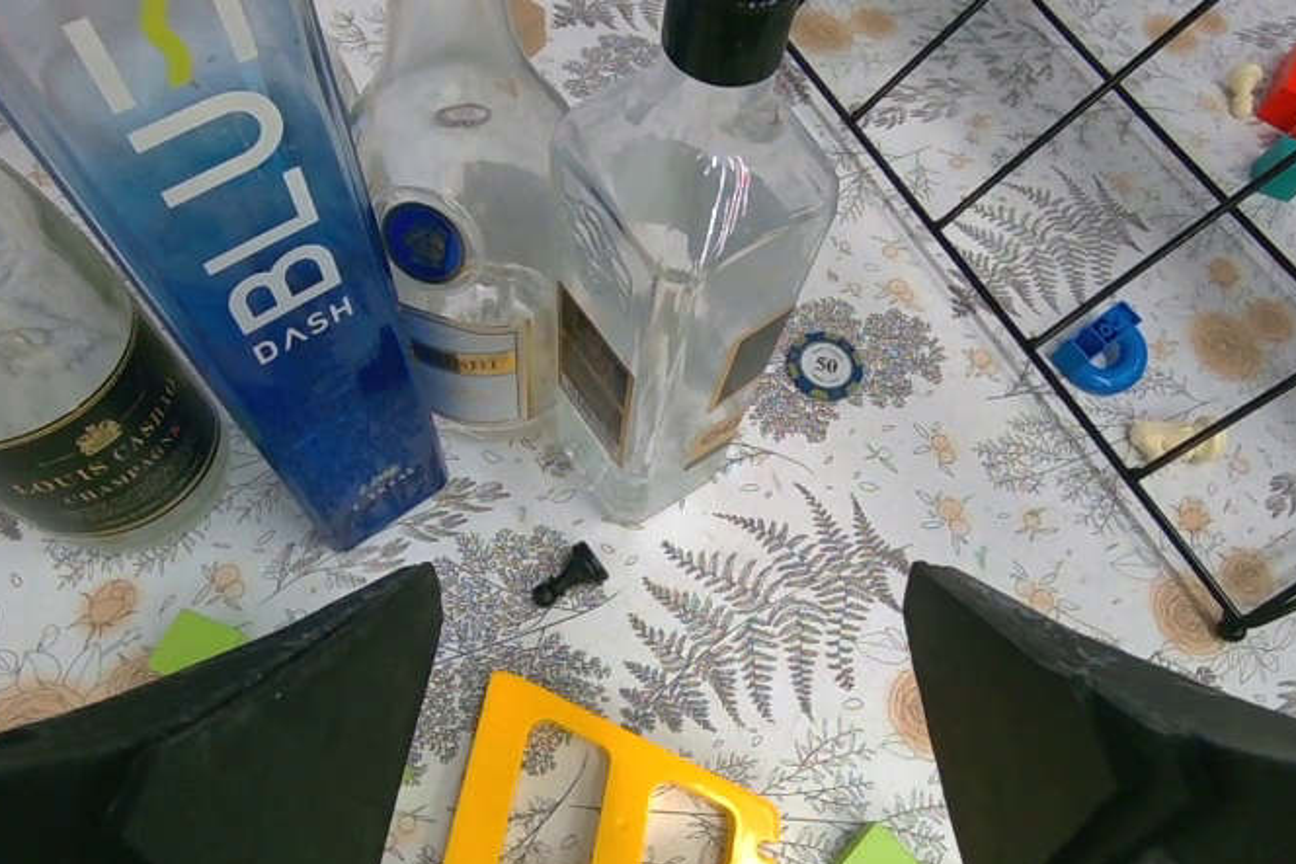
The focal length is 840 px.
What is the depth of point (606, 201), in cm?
21.9
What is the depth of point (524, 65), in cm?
25.8
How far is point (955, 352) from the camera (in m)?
0.451
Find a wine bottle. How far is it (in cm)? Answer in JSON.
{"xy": [20, 379], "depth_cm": 24.2}
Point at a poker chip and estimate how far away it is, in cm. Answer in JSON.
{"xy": [826, 365], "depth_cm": 43.3}
